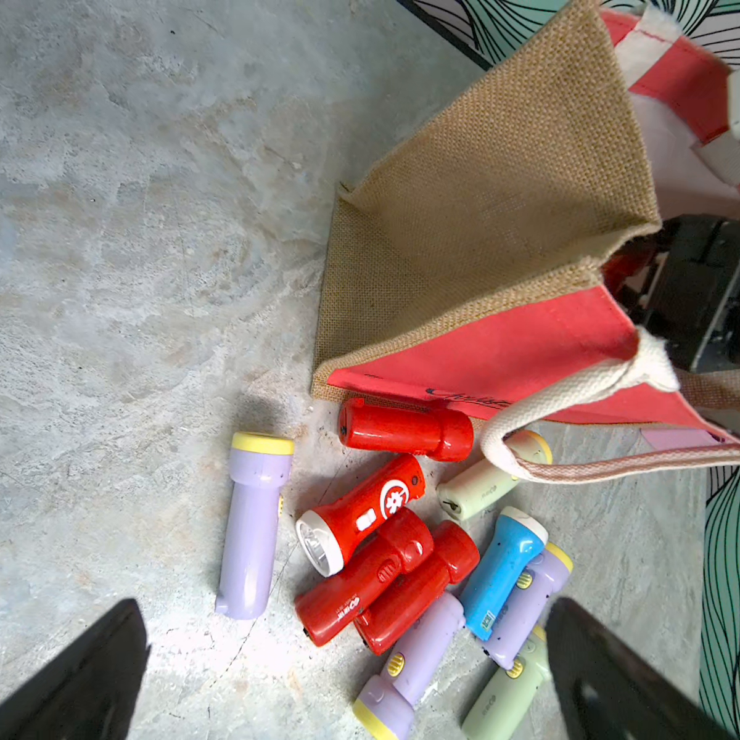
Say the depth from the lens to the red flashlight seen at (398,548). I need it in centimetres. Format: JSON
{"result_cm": 33.7}
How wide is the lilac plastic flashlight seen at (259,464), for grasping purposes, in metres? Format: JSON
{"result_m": 0.035}
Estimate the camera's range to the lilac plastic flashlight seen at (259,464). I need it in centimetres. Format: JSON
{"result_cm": 28.8}
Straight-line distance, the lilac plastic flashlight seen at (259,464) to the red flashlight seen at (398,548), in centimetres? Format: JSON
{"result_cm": 13.6}
